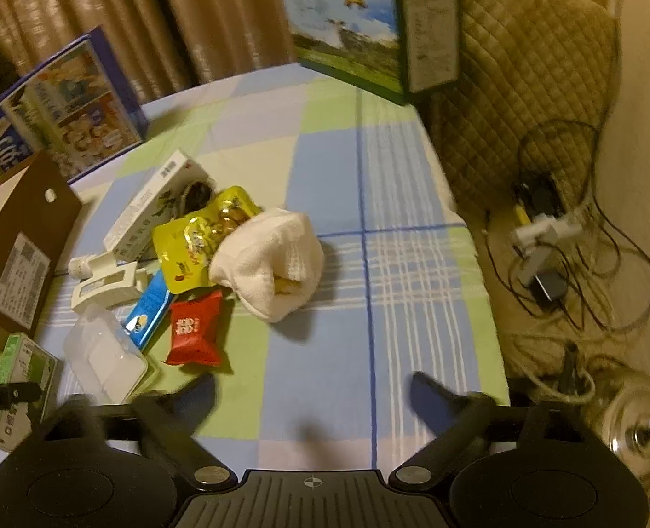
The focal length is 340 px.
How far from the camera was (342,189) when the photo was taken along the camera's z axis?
0.34 meters

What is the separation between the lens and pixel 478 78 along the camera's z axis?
20.01 inches

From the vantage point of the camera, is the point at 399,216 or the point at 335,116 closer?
the point at 399,216

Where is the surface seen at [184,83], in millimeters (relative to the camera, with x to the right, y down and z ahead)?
(-660, -888, 1400)

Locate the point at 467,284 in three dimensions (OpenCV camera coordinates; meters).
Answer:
(0.112, 0.014, 0.254)

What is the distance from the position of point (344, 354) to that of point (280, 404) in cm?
5.6

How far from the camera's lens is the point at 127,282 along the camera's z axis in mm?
282

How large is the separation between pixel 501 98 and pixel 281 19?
1.16 metres

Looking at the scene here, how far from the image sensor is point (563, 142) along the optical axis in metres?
0.57

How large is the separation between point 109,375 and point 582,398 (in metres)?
0.52

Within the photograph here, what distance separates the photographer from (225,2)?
1114 millimetres

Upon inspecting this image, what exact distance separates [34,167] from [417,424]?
524 millimetres

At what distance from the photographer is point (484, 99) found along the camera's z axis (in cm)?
54.1

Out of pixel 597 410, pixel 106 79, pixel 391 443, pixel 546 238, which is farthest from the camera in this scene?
pixel 546 238

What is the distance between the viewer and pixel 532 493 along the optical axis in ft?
0.14

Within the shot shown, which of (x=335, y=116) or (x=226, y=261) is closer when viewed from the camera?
(x=226, y=261)

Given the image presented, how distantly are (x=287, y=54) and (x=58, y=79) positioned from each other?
1259 mm

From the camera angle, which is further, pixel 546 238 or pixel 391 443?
pixel 546 238

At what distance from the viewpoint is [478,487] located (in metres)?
0.05

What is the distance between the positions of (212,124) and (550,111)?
2.082 feet

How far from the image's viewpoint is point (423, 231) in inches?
11.49

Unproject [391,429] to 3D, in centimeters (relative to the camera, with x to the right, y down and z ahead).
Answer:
(4.3, 10.4, 19.7)

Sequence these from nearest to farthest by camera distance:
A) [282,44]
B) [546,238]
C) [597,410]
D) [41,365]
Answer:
[41,365] → [597,410] → [546,238] → [282,44]
